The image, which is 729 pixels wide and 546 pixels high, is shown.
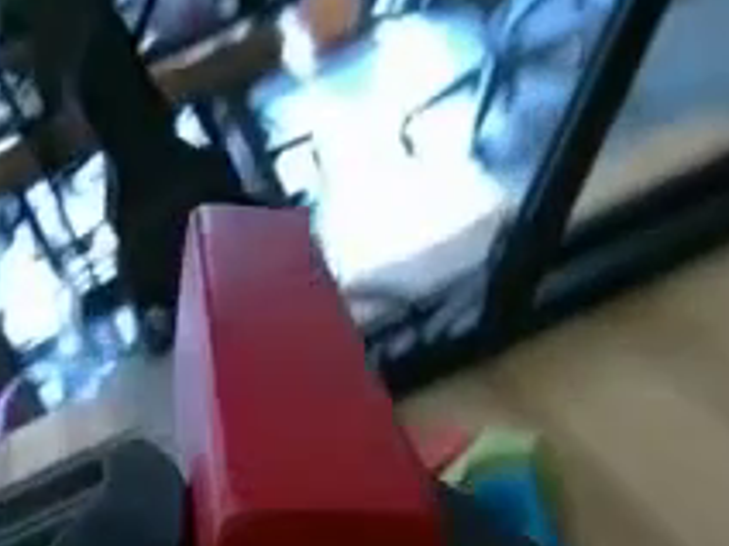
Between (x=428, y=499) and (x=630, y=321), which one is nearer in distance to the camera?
(x=428, y=499)

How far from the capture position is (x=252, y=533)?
7.2 centimetres

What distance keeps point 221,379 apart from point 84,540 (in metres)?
0.018

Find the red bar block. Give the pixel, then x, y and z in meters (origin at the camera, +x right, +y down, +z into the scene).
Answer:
(300, 509), at (-0.004, 0.015, 0.073)

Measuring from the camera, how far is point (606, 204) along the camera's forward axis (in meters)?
0.685

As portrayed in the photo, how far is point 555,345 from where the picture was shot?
613 millimetres

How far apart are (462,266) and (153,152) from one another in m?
0.218

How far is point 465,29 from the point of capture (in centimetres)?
348.9

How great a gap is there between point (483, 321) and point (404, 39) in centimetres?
296.7

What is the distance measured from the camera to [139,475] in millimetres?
96

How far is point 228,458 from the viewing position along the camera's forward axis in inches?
3.06

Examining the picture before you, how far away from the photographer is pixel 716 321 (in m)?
0.583

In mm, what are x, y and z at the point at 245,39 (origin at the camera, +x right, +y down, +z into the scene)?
(-206, -395, 1895)

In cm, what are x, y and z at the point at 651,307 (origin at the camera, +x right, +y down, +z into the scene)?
(14.5, 1.9, 61.4)

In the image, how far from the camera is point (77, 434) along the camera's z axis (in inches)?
27.45

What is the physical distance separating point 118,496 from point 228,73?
184.9 centimetres

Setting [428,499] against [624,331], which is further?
[624,331]
